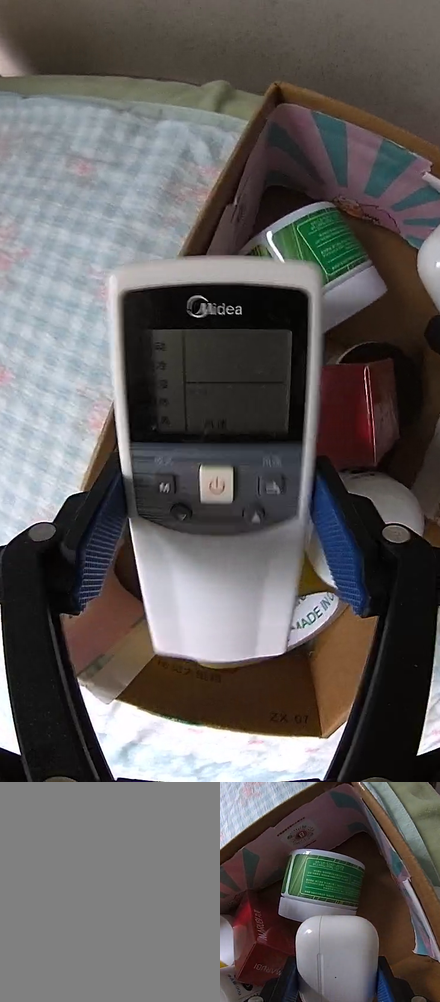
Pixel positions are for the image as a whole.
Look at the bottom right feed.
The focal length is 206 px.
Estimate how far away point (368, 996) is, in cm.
10.4
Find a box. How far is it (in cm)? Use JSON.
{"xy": [432, 897], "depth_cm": 10.2}
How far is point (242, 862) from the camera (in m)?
0.162
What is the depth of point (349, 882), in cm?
15.8
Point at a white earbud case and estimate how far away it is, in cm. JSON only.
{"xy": [336, 963], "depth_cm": 10.0}
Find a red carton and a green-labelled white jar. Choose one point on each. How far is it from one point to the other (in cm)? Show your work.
Red carton: pixel (265, 946), depth ≈ 14.4 cm
Green-labelled white jar: pixel (323, 886), depth ≈ 15.1 cm
Offset across the image ≈ 6.2 cm
Depth offset = 15.1 - 14.4 = 0.7 cm
Total distance = sqrt(offset across the image^2 + depth offset^2) = sqrt(6.2^2 + 0.7^2) = 6.2 cm
